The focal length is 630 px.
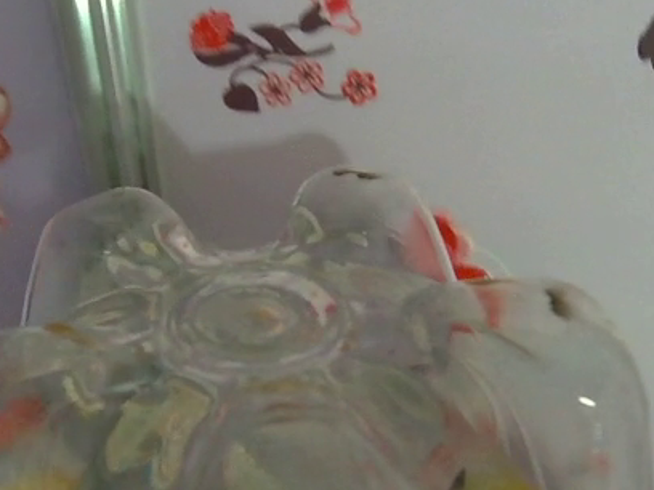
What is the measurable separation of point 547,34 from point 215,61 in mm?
185

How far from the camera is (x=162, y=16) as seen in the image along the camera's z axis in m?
0.379

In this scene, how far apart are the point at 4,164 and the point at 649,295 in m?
0.375

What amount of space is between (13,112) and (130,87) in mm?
80

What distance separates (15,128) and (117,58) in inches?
3.12

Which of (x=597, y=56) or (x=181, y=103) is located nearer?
(x=597, y=56)

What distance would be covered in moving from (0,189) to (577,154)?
0.317 m

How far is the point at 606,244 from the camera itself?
0.373 meters

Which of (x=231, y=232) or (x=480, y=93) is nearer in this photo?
(x=480, y=93)

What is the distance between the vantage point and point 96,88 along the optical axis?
0.385 m

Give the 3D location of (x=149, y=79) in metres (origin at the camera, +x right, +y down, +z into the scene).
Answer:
(-0.115, -0.107, 0.401)

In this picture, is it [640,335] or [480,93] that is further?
[640,335]

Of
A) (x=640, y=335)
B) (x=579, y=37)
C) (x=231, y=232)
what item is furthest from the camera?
(x=231, y=232)

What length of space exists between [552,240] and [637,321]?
0.071 metres

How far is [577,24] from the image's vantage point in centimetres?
32.4

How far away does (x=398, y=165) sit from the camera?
385 millimetres

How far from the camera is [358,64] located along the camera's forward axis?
1.189 feet

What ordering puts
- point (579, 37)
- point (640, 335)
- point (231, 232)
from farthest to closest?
point (231, 232)
point (640, 335)
point (579, 37)

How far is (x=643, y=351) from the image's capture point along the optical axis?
15.70 inches

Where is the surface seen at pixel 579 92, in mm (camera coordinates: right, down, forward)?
(128, -78, 339)

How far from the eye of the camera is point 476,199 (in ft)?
1.254

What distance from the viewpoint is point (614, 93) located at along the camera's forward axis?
335mm

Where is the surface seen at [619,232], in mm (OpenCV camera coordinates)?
(161, -6, 368)
